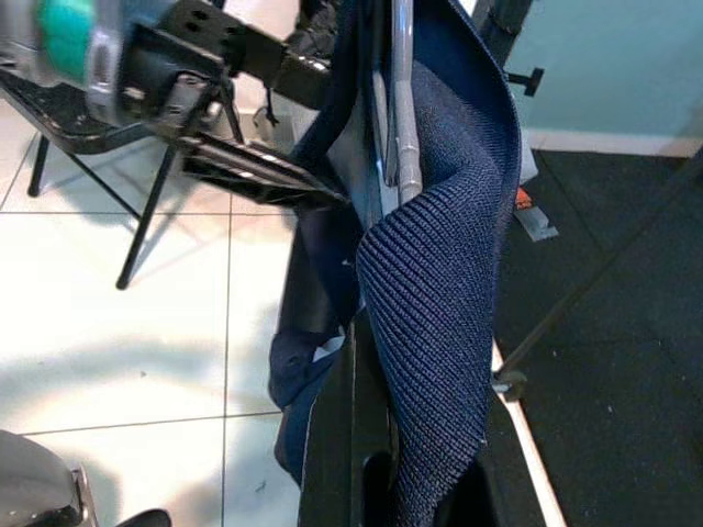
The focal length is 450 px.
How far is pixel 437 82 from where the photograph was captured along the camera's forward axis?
110mm

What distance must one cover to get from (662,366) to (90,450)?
1.17 m

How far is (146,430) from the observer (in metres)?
0.81

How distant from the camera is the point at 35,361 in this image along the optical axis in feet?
2.77

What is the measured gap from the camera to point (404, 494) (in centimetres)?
6.3

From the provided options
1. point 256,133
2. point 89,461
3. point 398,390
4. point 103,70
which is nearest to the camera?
point 398,390

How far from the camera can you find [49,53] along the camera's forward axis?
0.19 metres

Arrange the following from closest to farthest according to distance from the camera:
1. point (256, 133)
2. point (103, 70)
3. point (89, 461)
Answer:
point (103, 70)
point (89, 461)
point (256, 133)

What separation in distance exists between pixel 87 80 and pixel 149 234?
924 mm

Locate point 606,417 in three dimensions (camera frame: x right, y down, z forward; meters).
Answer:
(0.520, 0.321, 0.895)

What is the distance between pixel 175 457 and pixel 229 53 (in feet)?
2.54

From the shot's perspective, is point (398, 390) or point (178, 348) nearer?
point (398, 390)

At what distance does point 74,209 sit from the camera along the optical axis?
1062 mm

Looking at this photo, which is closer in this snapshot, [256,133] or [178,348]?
[178,348]

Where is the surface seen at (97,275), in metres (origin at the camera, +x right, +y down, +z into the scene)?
(-0.550, 0.035, 0.967)

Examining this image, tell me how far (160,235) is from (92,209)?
0.614 feet

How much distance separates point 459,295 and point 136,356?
3.093 feet

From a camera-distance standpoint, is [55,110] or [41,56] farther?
[55,110]

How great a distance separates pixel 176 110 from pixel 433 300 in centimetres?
16.8

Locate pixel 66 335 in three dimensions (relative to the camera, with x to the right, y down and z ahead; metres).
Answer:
(-0.563, 0.152, 0.883)

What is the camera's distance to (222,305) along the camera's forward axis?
96.4cm

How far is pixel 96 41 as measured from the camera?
184 mm

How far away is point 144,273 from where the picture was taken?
0.98m
